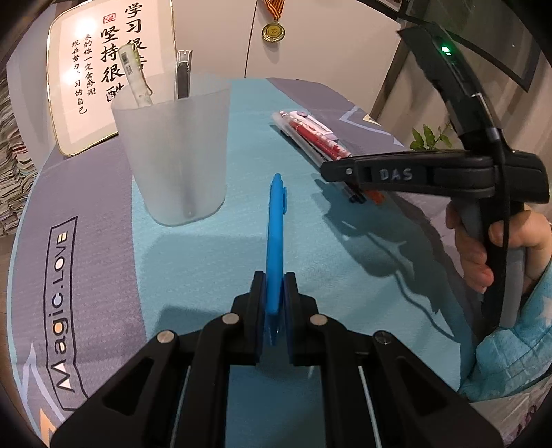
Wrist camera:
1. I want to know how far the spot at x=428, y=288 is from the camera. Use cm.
about 14.8 cm
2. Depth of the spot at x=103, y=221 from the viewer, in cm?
about 13.2 cm
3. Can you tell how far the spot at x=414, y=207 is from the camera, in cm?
about 21.0 cm
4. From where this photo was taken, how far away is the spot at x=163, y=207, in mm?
about 127 mm
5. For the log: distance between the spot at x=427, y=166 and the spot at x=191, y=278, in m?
about 0.147 m
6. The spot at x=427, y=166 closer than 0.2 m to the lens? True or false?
true
